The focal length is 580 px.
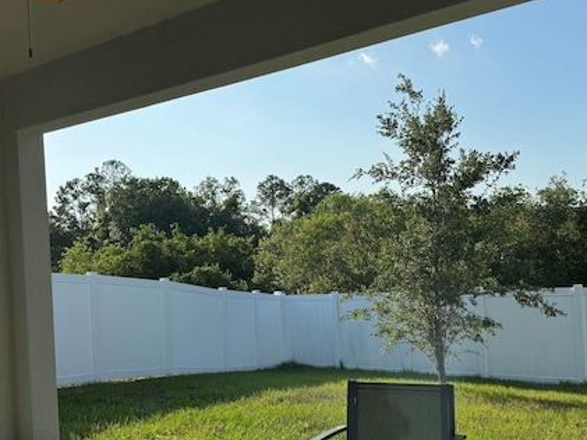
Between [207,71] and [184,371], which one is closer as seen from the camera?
[207,71]

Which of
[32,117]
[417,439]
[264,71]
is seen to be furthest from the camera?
[32,117]

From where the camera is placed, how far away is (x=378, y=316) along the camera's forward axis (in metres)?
3.98

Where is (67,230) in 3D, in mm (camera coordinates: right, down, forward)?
(-3371, 165, 8640)

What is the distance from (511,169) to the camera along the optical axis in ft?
11.7

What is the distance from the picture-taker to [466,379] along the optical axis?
12.0ft

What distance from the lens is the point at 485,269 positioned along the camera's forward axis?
3.55 meters

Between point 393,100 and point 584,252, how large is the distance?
5.10 feet

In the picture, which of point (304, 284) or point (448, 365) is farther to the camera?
point (304, 284)

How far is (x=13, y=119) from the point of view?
147 inches

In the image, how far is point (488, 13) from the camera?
227cm

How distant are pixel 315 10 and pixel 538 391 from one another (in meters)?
2.60

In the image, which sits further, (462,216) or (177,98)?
(462,216)

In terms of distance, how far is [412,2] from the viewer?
7.29 feet

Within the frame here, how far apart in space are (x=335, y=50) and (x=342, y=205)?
1.81m

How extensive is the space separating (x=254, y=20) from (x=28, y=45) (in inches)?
55.4

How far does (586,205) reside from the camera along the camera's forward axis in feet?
9.96

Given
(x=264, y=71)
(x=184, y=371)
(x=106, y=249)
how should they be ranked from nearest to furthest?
(x=264, y=71)
(x=184, y=371)
(x=106, y=249)

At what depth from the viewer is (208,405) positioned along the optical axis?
15.6 ft

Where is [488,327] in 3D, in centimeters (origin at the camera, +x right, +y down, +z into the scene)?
(123, 68, 363)

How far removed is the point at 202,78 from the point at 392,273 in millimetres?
1795

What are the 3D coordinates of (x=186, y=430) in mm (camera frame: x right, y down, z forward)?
(-779, 1533, 4098)

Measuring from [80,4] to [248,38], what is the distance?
32.6 inches
